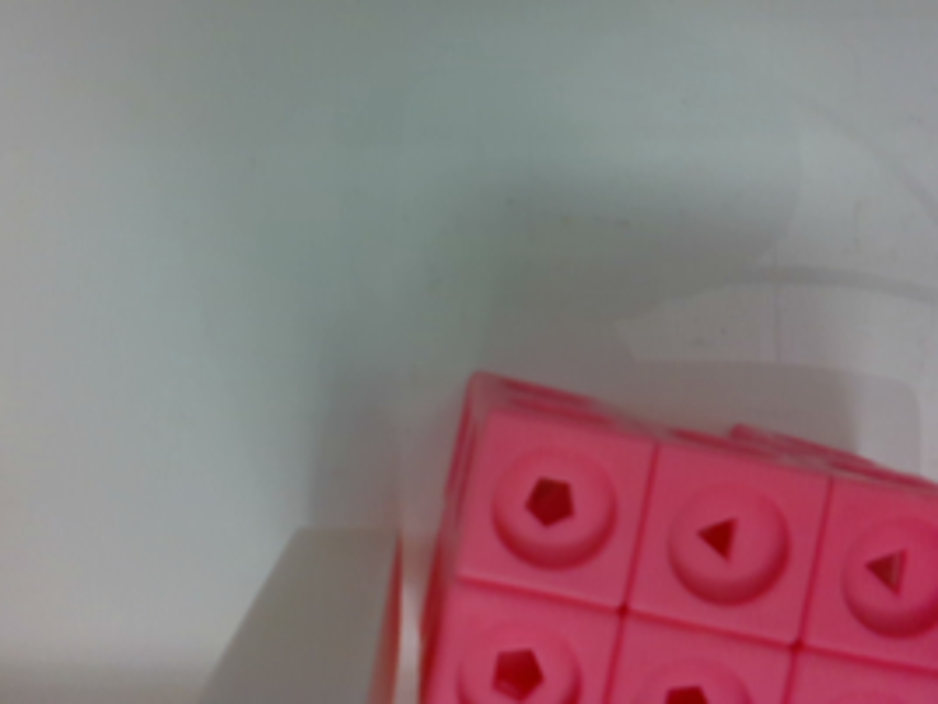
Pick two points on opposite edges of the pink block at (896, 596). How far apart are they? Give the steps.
Real size ≈ 2.0 cm
Edges: (885, 661), (916, 485)
Size in the image = √((916 - 885)² + (661 - 485)²) = 179 px
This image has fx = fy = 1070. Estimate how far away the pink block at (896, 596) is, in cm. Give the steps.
Depth = focal length × real size / size in the image = 1070 × 2.0 / 179 = 12.0 cm
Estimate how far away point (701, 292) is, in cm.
15.8
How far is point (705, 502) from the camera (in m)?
0.121
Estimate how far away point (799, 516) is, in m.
0.120
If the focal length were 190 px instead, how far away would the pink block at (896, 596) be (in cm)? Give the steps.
Depth = focal length × real size / size in the image = 190 × 2.0 / 179 = 2.1 cm
